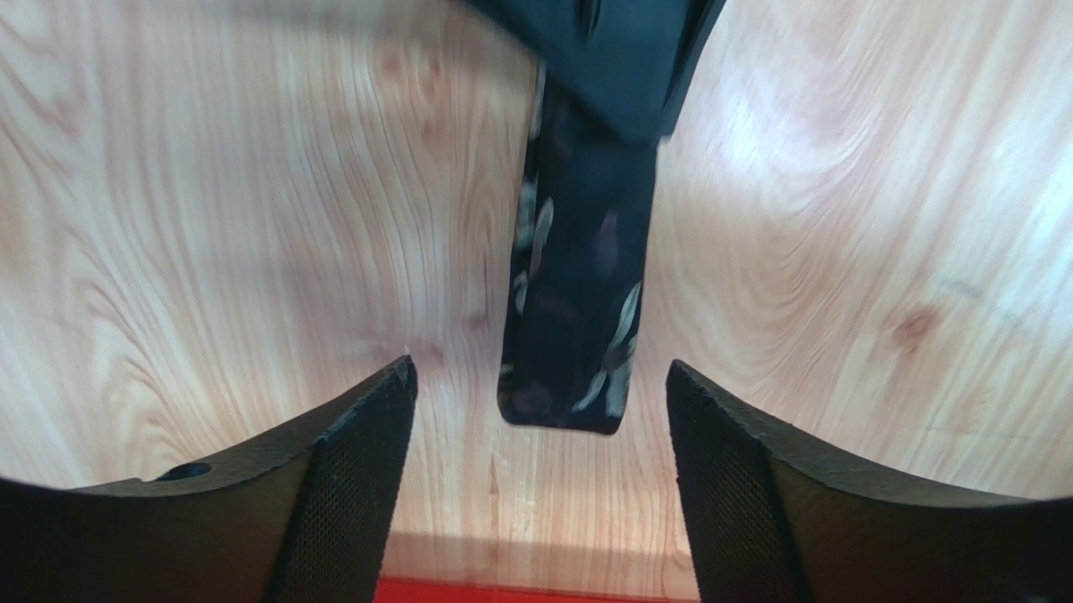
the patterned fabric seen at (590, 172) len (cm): 8
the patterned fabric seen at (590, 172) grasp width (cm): 3
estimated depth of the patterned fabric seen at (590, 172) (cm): 13
